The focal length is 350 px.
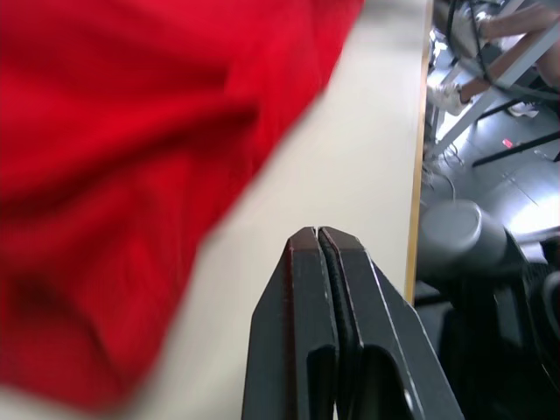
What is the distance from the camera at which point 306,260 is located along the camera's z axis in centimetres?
7.2

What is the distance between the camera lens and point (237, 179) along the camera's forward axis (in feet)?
0.50

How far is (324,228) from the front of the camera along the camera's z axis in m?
0.09

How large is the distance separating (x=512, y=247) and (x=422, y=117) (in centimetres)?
22.0

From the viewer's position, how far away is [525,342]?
11.46 inches

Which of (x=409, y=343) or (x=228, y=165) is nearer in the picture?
(x=409, y=343)

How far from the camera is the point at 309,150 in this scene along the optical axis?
0.638ft

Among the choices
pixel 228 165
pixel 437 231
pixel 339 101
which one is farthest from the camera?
pixel 437 231

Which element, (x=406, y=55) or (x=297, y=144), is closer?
(x=297, y=144)

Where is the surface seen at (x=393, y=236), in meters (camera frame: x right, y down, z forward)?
(0.058, 0.014, 0.178)

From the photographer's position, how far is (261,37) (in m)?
0.20

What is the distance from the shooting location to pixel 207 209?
0.14m

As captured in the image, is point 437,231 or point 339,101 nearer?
point 339,101

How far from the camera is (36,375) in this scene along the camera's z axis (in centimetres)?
9.7

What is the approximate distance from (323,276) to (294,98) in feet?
0.50

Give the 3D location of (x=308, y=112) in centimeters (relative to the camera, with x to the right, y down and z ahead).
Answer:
(1.8, -6.1, 21.5)

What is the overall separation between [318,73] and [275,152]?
86 mm

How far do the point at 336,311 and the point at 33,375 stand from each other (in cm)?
9.1

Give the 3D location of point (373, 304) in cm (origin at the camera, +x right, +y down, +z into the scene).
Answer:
(1.7, 1.7, 6.3)

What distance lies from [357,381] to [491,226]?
0.39 m

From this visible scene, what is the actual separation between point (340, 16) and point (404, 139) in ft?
0.43

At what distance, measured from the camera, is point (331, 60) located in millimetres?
252

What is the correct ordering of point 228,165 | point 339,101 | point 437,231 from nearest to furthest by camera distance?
1. point 228,165
2. point 339,101
3. point 437,231
